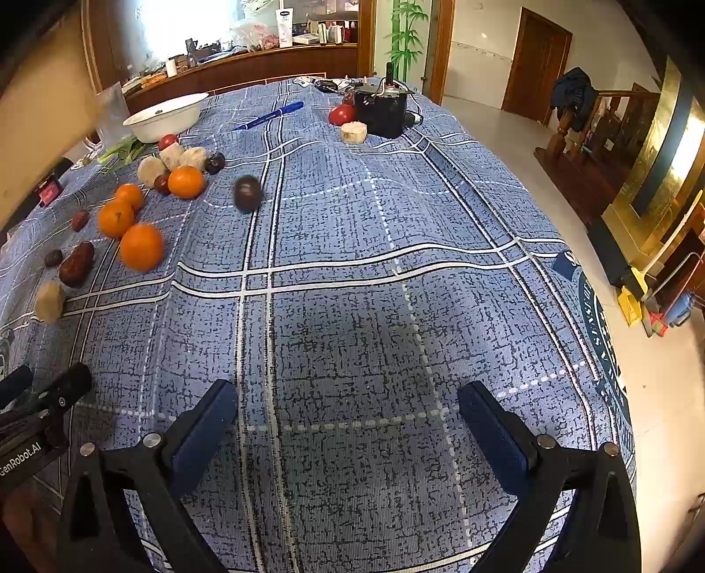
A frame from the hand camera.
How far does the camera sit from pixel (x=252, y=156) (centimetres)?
~23.5 centimetres
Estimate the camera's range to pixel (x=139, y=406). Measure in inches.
~4.0 inches
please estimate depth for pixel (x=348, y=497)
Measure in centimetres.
~8.7 centimetres
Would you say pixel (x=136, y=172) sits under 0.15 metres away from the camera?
No
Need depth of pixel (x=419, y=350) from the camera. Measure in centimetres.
~12.2 centimetres
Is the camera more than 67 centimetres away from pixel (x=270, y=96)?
No
